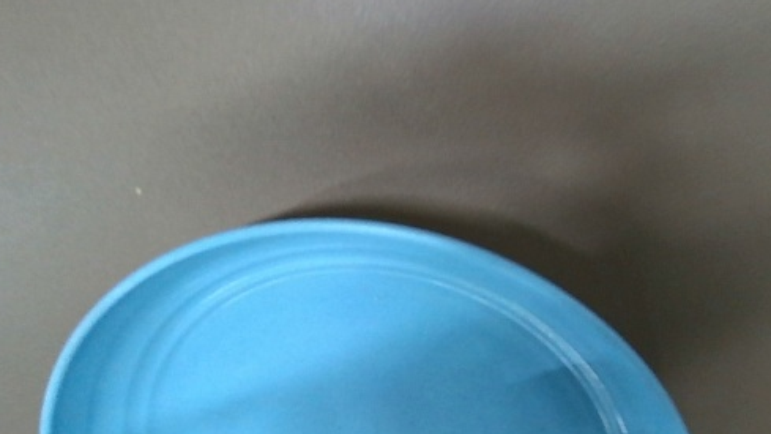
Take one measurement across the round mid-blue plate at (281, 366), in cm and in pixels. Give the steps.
True size: about 17.4 cm
Edges: (43, 414), (675, 409)
Apparent size = sqrt((675 - 43)^2 + (414 - 409)^2) = 632 px
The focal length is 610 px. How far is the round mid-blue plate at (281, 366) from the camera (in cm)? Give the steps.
Distance = focal length * true size / apparent size = 610 * 17.4 / 632 = 16.8 cm
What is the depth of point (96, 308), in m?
0.159
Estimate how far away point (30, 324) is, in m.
0.192
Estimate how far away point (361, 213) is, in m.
0.167
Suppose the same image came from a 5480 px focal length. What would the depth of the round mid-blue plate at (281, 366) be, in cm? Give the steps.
Distance = focal length * true size / apparent size = 5480 * 17.4 / 632 = 150.9 cm
